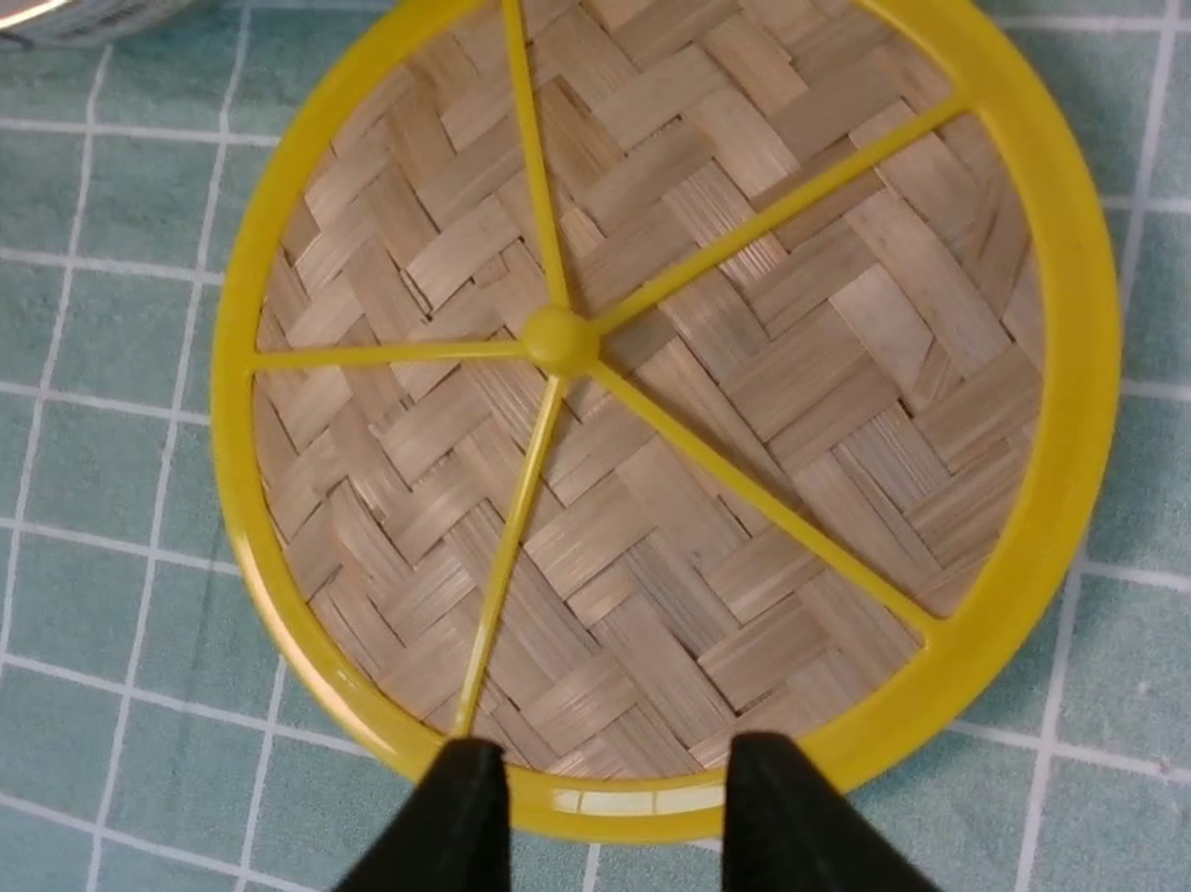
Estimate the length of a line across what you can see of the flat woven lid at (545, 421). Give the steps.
Physical size ~ 22.1 cm
Endpoints: (214, 421), (1115, 421)
Size in pixels = 1115 - 214 = 901 px
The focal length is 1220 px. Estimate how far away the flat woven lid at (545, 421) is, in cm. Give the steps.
Distance from the camera = focal length * physical size / size in pixels = 1220 * 22.1 / 901 = 29.9 cm
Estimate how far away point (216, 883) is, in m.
0.336
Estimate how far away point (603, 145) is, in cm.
28.4
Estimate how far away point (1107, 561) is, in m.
0.266
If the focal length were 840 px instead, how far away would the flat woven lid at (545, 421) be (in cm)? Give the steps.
Distance from the camera = focal length * physical size / size in pixels = 840 * 22.1 / 901 = 20.6 cm
